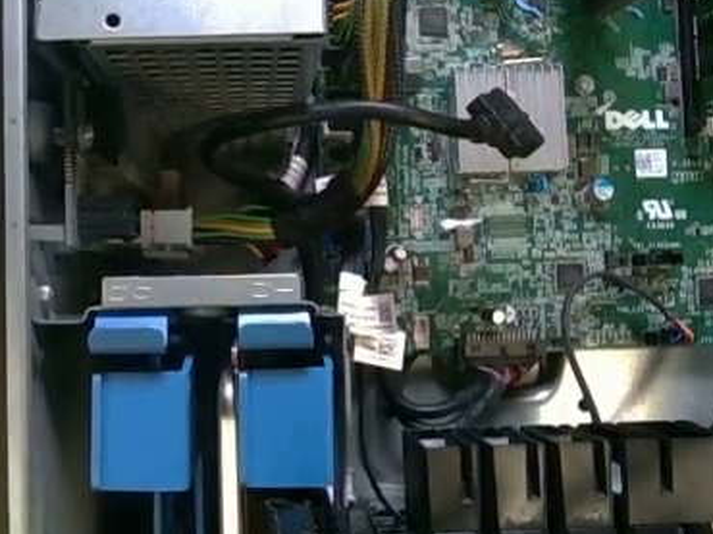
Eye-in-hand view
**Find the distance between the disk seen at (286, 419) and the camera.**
6.7 inches

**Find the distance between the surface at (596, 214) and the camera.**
12.8 inches

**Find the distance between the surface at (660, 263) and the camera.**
12.7 inches

